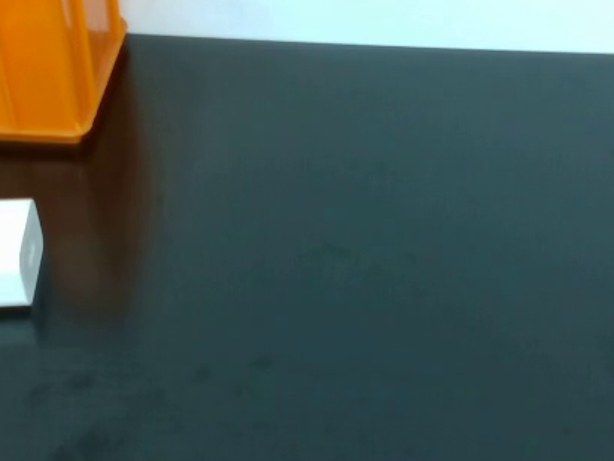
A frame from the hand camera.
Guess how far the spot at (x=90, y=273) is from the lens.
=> 43 cm
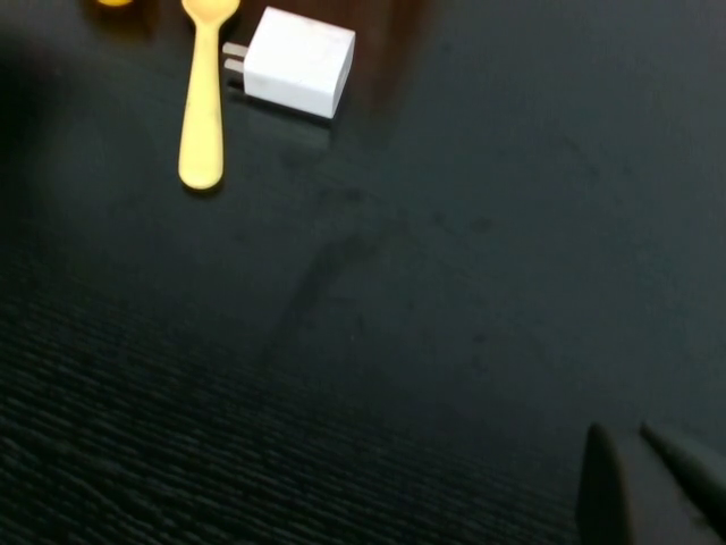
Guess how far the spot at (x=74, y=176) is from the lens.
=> 37 cm
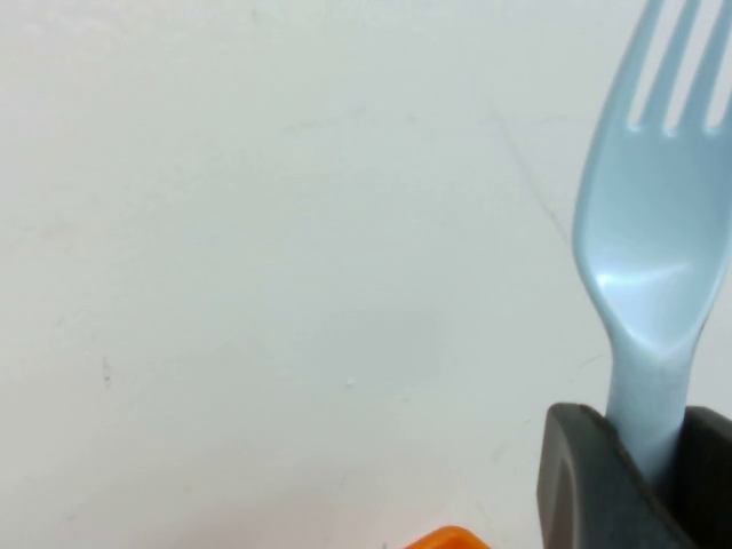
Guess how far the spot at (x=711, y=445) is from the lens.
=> 10 cm
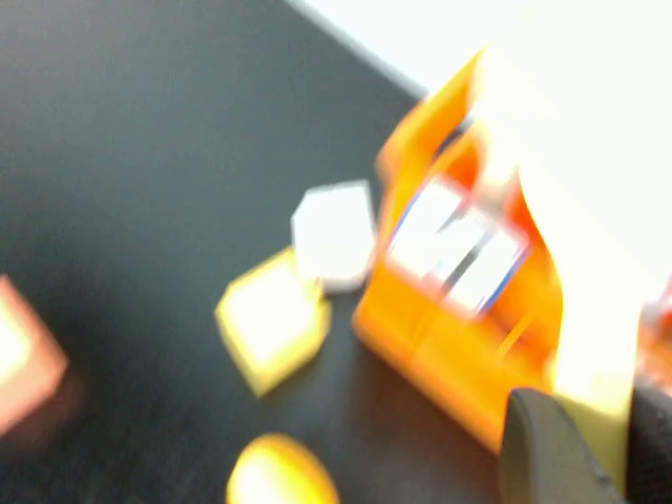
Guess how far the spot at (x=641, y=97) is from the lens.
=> 13 cm
